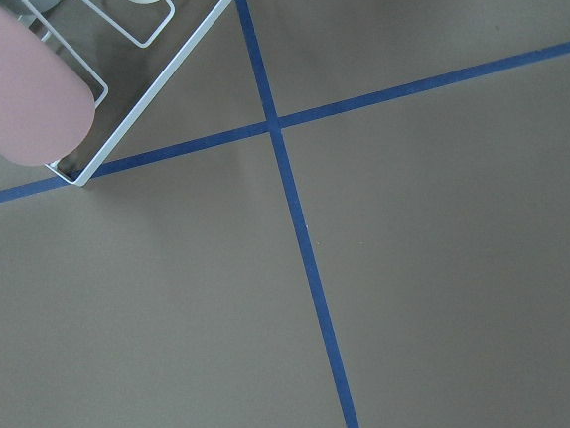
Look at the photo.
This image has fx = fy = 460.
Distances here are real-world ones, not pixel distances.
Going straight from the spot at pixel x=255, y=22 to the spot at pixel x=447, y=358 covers three hundred twenty-six millimetres.
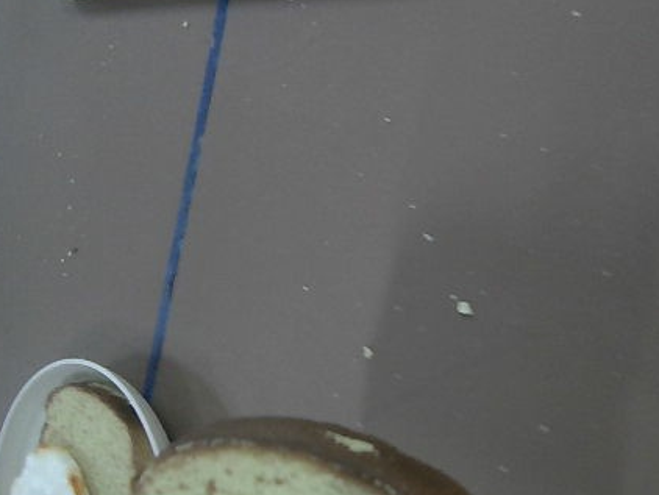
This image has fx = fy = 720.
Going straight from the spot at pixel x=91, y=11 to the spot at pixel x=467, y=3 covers three hundred twenty millimetres.
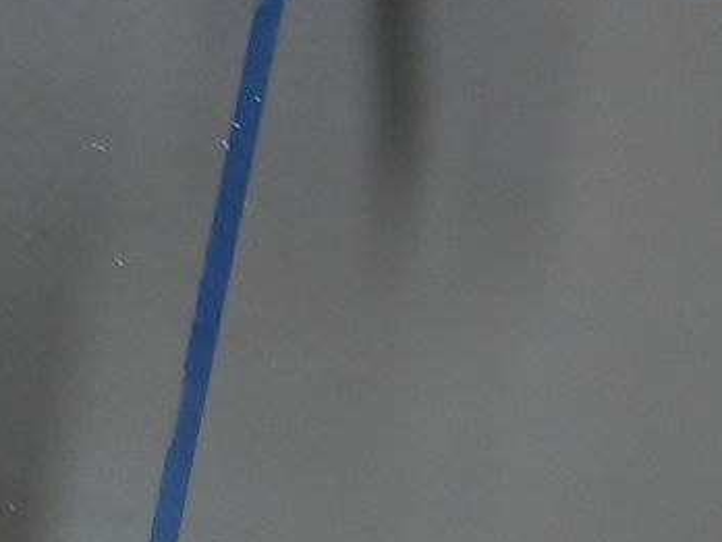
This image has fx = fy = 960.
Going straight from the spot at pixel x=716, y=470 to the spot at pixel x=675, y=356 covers forty-five millimetres.
